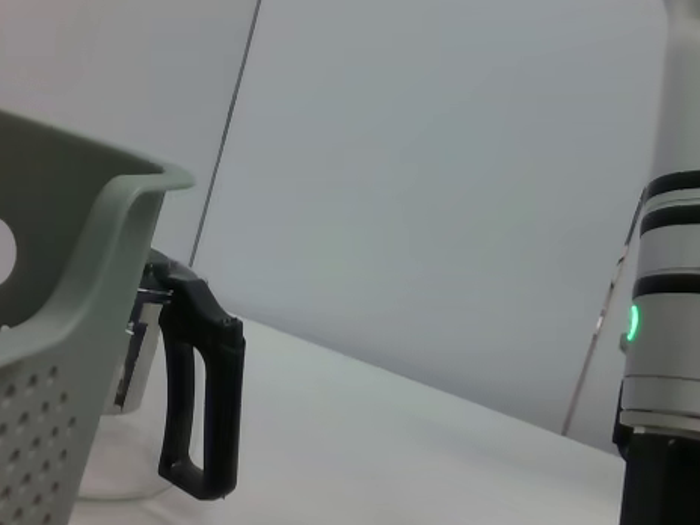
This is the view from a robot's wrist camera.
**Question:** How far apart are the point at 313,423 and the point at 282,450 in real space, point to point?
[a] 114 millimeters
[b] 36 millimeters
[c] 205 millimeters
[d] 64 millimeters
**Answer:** d

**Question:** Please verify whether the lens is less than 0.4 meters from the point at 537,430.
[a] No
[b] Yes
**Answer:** a

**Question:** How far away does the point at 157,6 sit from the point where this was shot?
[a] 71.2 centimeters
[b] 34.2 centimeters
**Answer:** a

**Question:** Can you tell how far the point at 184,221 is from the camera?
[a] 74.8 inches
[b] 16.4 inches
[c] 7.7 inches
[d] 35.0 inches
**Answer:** d

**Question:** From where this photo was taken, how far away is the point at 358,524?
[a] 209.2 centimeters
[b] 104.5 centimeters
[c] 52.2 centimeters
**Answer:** c

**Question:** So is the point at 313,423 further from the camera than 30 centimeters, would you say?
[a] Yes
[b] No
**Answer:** a

